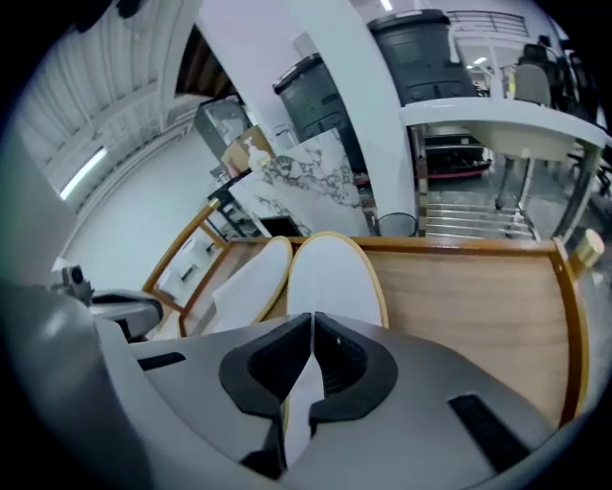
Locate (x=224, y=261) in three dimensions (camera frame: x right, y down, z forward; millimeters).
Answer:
(-254, 51, 371)

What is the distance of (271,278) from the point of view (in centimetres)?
20.7

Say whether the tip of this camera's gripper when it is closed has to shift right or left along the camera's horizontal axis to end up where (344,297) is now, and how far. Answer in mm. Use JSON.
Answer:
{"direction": "right", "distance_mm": 36}

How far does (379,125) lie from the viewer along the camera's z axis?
491 mm

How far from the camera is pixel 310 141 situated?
487 millimetres

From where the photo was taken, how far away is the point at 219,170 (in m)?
2.705

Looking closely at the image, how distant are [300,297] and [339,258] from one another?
5.9 cm

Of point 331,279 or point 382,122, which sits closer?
point 331,279

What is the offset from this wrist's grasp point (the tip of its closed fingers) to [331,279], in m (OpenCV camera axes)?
(0.025, -0.016, 0.036)

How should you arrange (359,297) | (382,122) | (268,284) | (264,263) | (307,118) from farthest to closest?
(307,118) > (382,122) > (264,263) > (268,284) > (359,297)

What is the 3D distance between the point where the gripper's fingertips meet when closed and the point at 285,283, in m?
0.101

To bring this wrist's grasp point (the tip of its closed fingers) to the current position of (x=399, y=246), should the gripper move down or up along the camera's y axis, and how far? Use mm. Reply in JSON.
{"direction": "up", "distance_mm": 50}

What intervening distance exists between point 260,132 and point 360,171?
0.947m

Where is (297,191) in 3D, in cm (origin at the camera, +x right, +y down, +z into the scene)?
(-5.4, -17.7, 47.5)

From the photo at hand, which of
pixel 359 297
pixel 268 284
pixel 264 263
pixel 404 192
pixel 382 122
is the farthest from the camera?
pixel 404 192

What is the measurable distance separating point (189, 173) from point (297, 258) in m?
3.812

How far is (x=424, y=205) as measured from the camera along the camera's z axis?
421 mm

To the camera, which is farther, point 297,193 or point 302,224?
point 302,224

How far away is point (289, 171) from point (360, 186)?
798 mm

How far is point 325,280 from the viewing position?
0.477ft

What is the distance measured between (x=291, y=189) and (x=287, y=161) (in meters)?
0.094

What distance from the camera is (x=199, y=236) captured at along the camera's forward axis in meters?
2.725

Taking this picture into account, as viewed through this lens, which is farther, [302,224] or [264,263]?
[302,224]

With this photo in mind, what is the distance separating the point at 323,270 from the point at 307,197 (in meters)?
0.411

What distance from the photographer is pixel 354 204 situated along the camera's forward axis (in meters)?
0.790

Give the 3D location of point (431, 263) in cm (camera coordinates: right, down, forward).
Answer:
(11.6, 2.0, 11.8)

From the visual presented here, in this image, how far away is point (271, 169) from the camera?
1.395 feet
